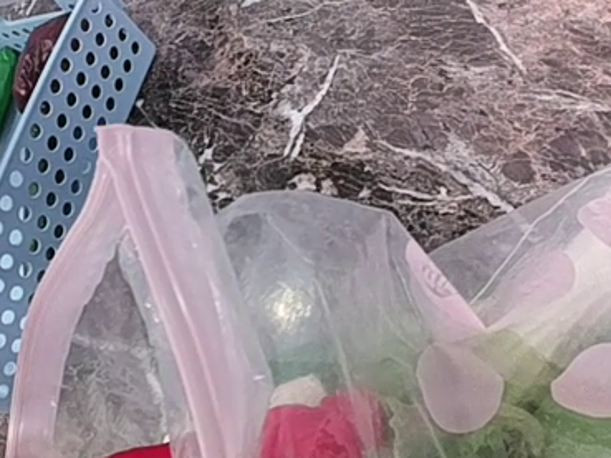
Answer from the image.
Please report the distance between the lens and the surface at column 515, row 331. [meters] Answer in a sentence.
From the lens, the surface at column 515, row 331 is about 0.213 metres away.
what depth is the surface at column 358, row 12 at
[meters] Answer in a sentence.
The scene depth at the surface at column 358, row 12 is 0.328 metres.
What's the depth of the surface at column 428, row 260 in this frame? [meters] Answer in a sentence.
From the lens, the surface at column 428, row 260 is about 0.241 metres away.
